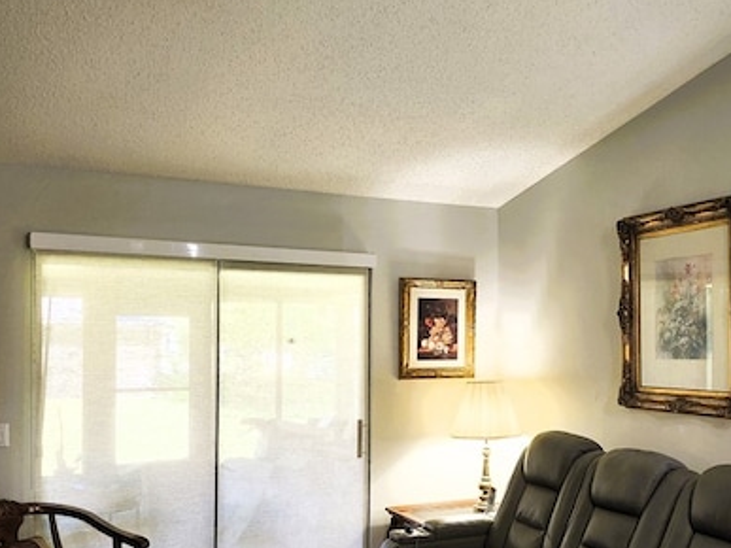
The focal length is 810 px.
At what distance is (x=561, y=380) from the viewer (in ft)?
14.4

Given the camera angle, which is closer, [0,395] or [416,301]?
[0,395]

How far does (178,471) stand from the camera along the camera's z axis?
13.9 feet

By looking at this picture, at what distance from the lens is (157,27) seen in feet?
10.1

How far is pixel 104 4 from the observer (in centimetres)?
292

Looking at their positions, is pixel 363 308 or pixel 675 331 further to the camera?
pixel 363 308

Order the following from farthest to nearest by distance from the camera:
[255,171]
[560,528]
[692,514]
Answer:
[255,171] > [560,528] > [692,514]

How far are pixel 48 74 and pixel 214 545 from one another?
7.98 ft

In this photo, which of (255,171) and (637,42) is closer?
(637,42)

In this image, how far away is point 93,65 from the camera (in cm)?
330

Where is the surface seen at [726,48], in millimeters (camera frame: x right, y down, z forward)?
(1510, -944, 3338)

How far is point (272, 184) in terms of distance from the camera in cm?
452

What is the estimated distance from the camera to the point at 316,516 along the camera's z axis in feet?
14.8

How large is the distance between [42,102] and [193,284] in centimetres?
117

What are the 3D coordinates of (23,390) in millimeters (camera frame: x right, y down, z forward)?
(-1618, 562, 3998)

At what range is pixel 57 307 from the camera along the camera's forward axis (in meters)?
4.09

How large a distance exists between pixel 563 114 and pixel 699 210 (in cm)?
82

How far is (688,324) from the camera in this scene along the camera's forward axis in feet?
11.5

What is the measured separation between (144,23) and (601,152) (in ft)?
7.59

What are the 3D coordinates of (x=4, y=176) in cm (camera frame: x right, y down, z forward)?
(-169, -45, 406)

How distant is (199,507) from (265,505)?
36 cm

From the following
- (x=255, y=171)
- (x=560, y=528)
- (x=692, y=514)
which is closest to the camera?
(x=692, y=514)

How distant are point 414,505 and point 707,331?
2.04 m
